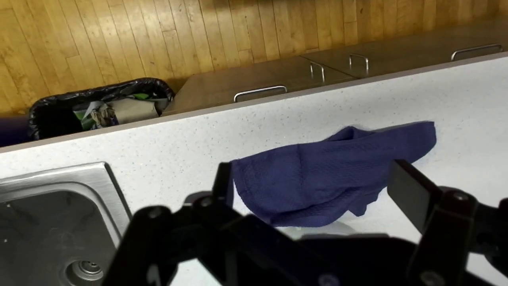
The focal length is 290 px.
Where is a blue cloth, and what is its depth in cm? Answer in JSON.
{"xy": [317, 174], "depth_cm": 44.7}
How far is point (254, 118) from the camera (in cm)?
45.0
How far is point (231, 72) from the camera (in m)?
1.07
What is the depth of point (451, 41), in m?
0.83
